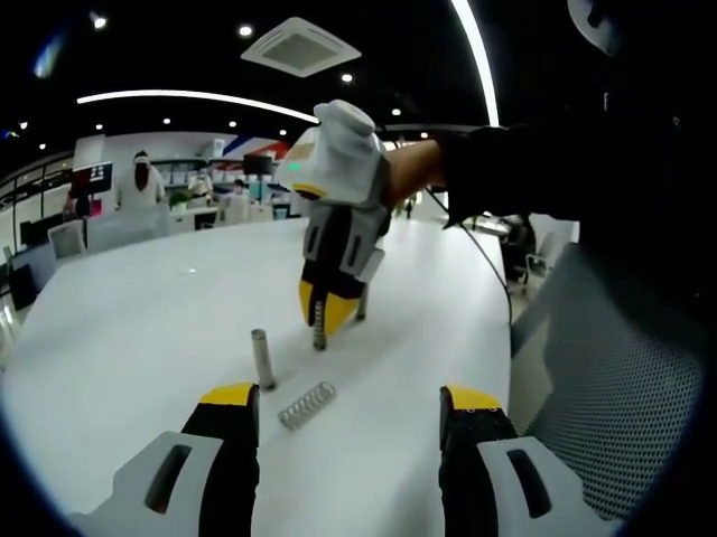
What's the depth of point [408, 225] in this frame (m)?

Approximately 1.505 m.

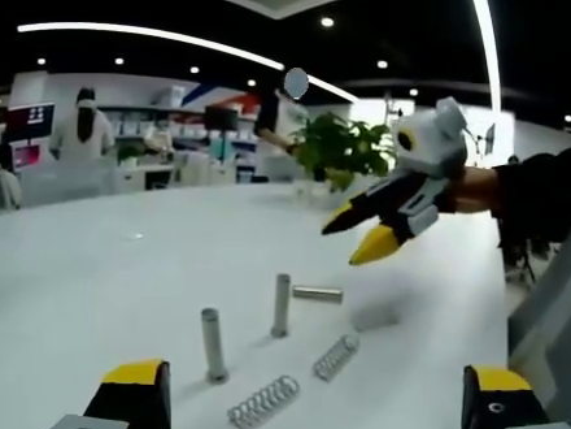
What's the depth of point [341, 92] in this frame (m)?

Approximately 5.026 m.

